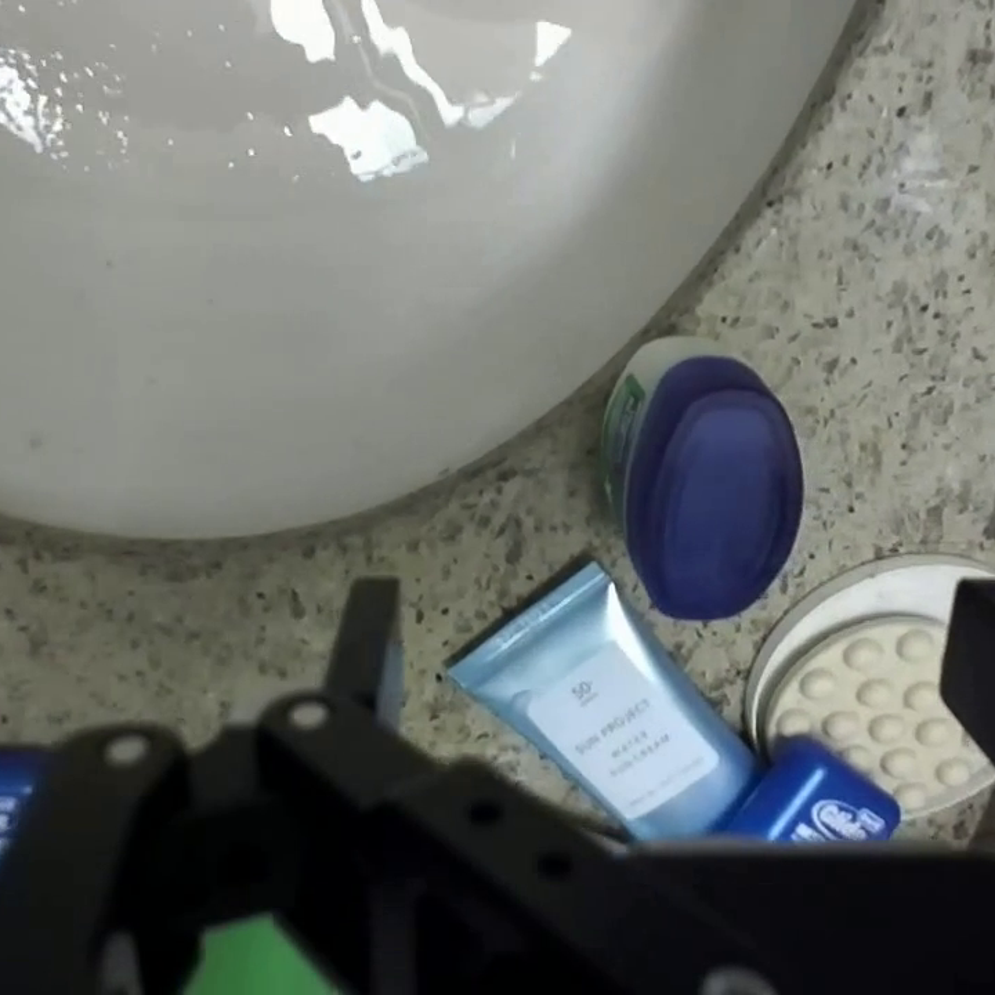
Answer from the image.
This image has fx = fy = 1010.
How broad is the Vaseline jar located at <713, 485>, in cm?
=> 4.0 cm.
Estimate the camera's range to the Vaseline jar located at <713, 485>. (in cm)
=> 20.2 cm.
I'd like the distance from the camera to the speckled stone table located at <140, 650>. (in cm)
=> 27.6 cm.
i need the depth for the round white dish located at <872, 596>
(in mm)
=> 269 mm.
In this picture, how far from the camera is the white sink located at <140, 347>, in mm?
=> 248 mm.
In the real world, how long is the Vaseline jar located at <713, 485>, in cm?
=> 6.2 cm.
